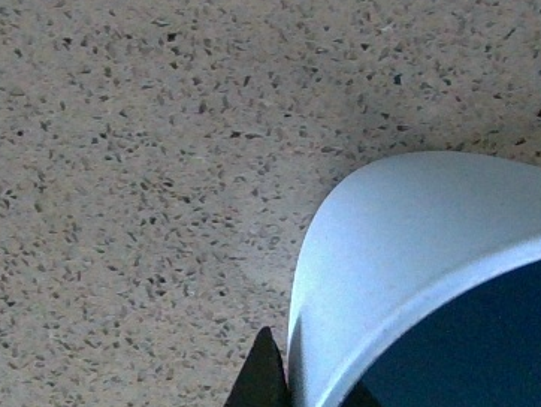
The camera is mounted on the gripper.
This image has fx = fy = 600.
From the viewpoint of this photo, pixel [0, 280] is 16cm away.
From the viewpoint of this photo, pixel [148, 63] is 16cm away.
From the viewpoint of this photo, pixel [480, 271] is 6cm away.
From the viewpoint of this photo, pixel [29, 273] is 16cm away.
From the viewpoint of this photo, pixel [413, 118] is 17cm away.
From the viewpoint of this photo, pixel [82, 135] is 16cm away.
